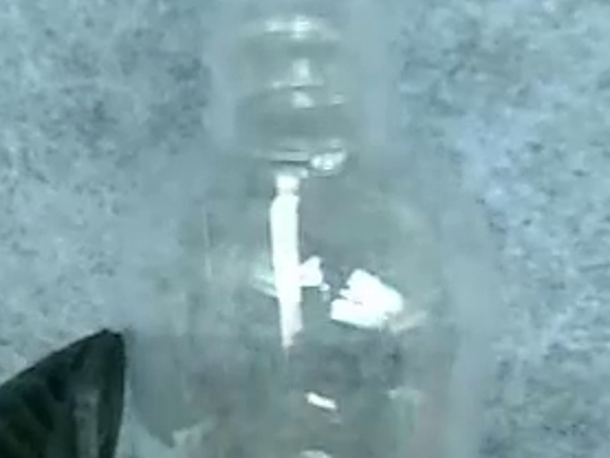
The camera is separated from the spot at (x=243, y=302) by 13cm.
Straight-line distance, the spot at (x=243, y=302) to the spot at (x=595, y=355): 5cm.
Measured from the camera, the spot at (x=113, y=155) is 13cm away.
In camera coordinates, the spot at (x=31, y=106) has a depth of 12cm.
The spot at (x=556, y=258) has a depth from the camera of 13cm.
The distance between the lens and the spot at (x=595, y=355) is 14cm.
